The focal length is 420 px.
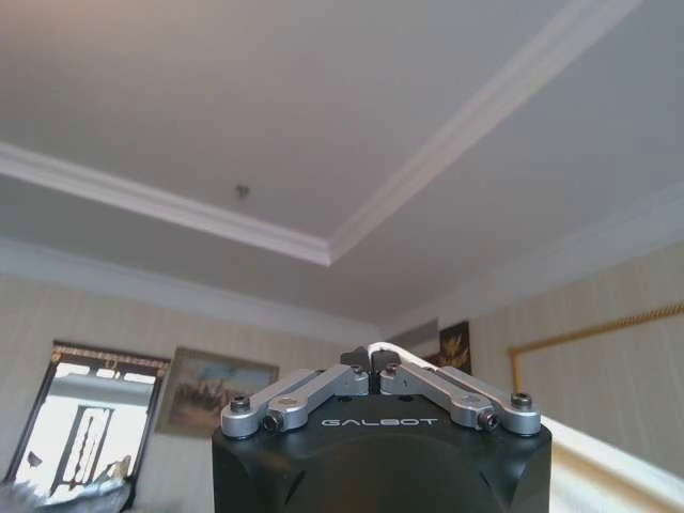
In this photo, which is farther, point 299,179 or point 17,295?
point 17,295

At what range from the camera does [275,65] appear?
1.618m

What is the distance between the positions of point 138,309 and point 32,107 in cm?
164.8

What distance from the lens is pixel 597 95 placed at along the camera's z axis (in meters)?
1.492

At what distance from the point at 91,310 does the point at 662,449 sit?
3.410m

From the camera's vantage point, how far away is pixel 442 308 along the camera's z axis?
3.241 meters

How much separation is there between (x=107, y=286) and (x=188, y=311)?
608mm

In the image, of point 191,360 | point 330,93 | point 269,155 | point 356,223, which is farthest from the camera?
point 191,360

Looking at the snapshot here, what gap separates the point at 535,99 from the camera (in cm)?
152.9

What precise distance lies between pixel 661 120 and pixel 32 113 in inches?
105.28

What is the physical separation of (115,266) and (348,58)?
2.474 meters

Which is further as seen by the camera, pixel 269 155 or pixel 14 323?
pixel 14 323

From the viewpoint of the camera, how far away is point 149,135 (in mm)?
2019

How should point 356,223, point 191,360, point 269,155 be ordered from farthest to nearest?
point 191,360, point 356,223, point 269,155

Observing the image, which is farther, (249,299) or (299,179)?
(249,299)

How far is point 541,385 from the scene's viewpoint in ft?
7.570

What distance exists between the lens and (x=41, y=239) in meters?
2.839

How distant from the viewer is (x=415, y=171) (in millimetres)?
2041

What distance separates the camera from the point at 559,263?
2394mm

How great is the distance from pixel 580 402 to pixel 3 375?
338.6 centimetres

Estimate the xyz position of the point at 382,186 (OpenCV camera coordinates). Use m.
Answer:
(0.201, -0.405, 2.250)

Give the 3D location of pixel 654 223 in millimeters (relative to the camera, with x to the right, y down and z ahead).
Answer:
(1464, -182, 1972)

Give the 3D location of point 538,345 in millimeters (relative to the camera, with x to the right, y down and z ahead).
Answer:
(1101, 473, 2383)
